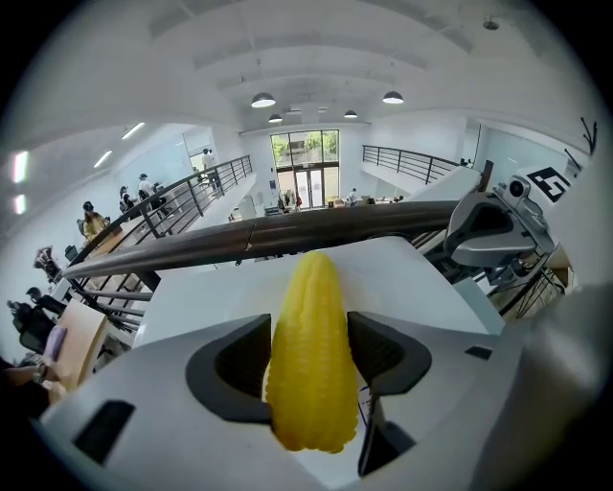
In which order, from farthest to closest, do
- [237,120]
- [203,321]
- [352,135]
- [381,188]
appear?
[381,188], [352,135], [237,120], [203,321]

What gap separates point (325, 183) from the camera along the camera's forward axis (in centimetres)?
719.1

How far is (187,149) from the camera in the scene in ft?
10.13

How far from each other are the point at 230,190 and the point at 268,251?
4.75 meters

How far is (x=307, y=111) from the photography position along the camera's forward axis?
4.42 metres

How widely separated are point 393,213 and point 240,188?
501.9cm

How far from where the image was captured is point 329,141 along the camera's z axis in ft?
19.35

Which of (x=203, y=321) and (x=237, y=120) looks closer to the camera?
(x=203, y=321)

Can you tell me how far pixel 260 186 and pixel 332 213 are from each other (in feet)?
24.32

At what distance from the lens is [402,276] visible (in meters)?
0.18

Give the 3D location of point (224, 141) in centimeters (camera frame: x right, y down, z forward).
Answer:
(-273.5, -335.1, 380.4)

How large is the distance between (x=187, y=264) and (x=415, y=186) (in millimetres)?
5160

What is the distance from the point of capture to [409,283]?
0.568ft

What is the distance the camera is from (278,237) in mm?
315

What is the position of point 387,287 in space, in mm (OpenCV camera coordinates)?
(104, 58, 173)

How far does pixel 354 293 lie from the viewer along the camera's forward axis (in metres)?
0.17

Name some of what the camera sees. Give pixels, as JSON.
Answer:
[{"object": "yellow corn cob", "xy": [311, 354]}]

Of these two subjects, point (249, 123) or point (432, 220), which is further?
point (249, 123)
